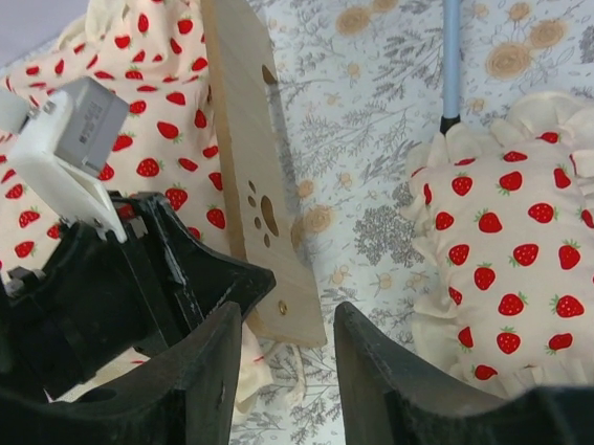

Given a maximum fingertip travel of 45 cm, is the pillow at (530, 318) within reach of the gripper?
yes

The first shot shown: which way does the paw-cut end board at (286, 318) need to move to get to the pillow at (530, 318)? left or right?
right

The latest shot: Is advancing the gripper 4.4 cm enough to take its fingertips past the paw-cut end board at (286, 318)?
no

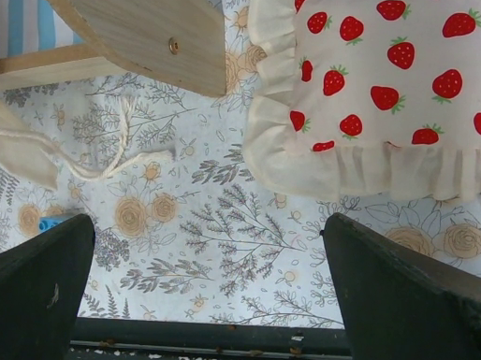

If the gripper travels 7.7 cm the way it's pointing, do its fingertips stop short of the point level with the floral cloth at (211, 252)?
yes

